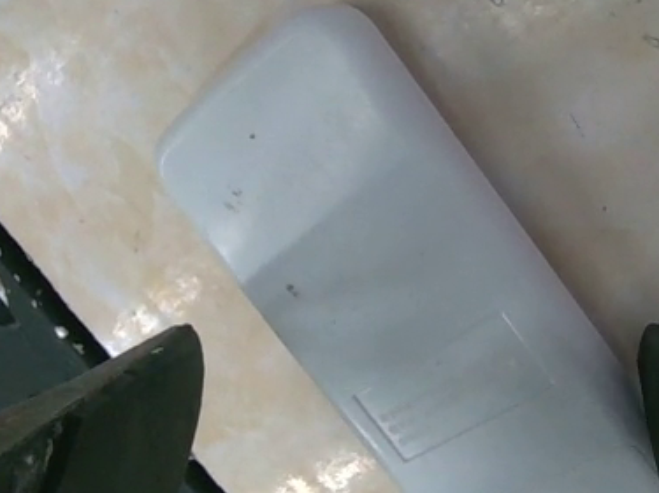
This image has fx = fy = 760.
viewer distance to the spot at pixel (83, 355): 20.9cm
d_depth(the spot at pixel (192, 237), the spot at pixel (385, 202)): 4.4cm
the spot at pixel (9, 453) range from camera: 9.0cm
depth margin the spot at pixel (160, 300) over the spot at pixel (554, 234): 4.8cm
distance camera to the spot at pixel (362, 76): 13.2cm
